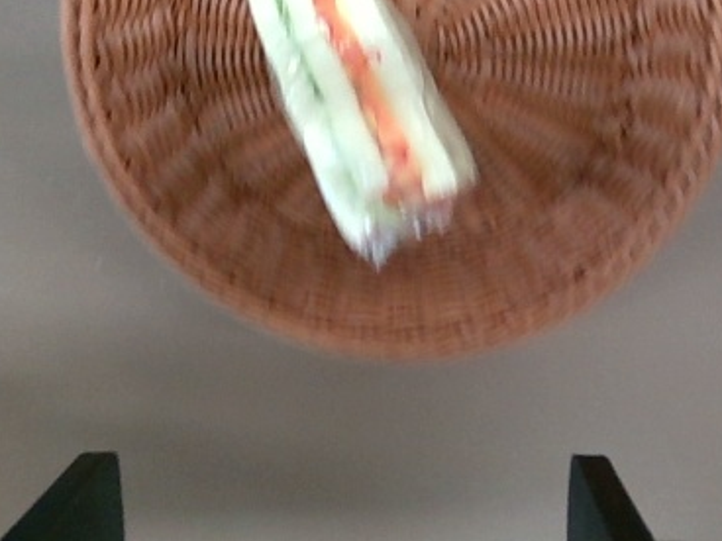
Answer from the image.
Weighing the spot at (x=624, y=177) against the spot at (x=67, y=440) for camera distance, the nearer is the spot at (x=624, y=177).
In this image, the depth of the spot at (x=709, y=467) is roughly forty-seven centimetres.
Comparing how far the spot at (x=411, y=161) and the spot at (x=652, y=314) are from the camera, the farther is the spot at (x=652, y=314).
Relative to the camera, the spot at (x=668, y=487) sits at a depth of forty-eight centimetres.
